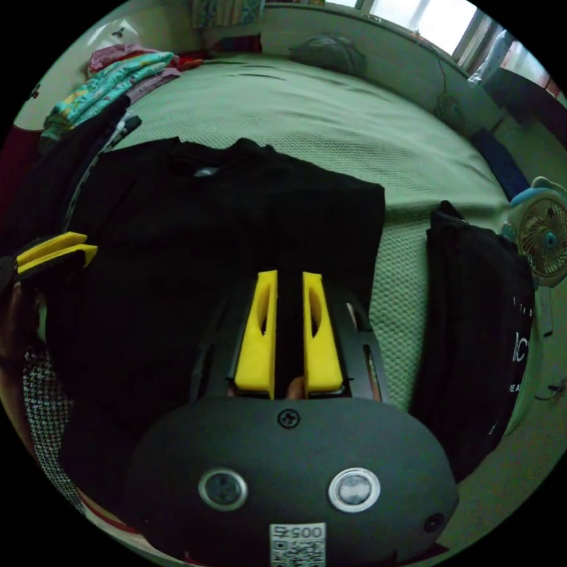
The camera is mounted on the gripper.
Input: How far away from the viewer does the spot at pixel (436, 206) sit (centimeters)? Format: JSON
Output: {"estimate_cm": 23.3}
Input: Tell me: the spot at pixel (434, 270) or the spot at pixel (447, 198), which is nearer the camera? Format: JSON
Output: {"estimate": "spot at pixel (434, 270)"}
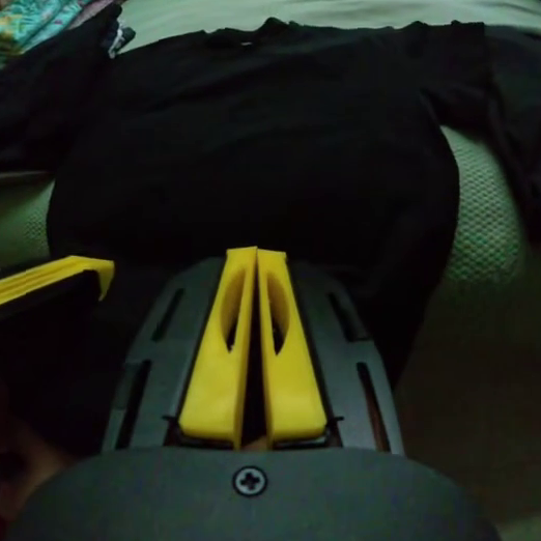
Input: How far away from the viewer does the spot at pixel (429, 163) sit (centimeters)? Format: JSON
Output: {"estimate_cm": 28.3}
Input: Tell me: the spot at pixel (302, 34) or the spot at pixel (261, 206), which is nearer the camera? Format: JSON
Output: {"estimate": "spot at pixel (261, 206)"}
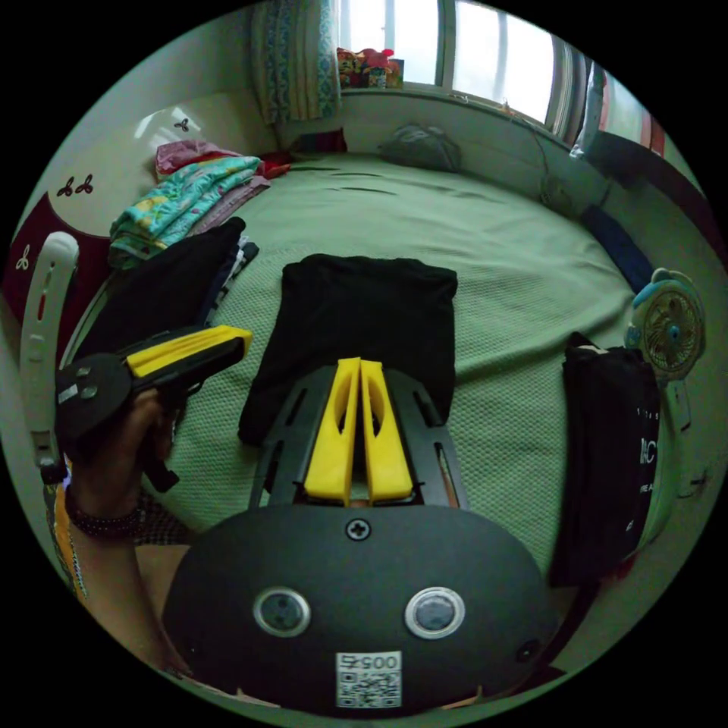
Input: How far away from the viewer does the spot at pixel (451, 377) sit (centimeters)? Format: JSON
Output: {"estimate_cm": 28.1}
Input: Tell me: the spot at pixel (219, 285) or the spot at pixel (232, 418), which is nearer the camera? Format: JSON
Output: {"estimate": "spot at pixel (232, 418)"}
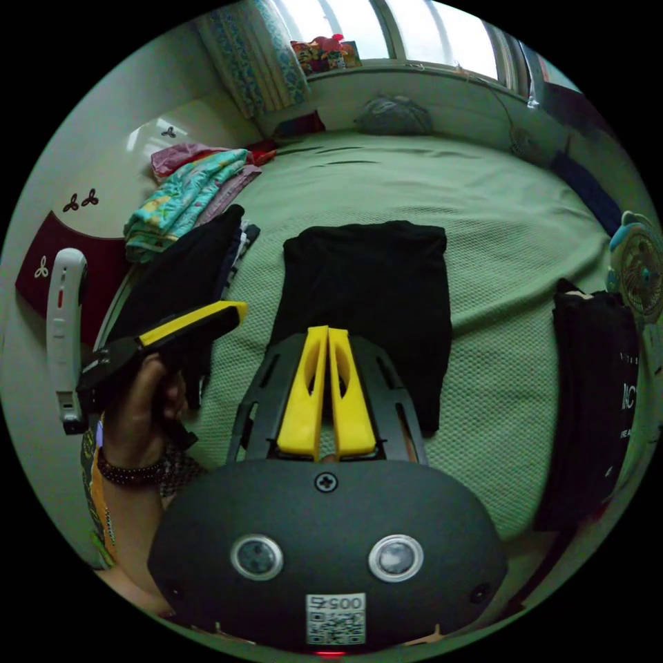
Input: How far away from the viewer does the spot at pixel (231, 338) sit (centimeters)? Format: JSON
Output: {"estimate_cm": 34.6}
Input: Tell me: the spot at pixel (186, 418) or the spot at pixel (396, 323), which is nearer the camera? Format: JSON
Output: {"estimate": "spot at pixel (396, 323)"}
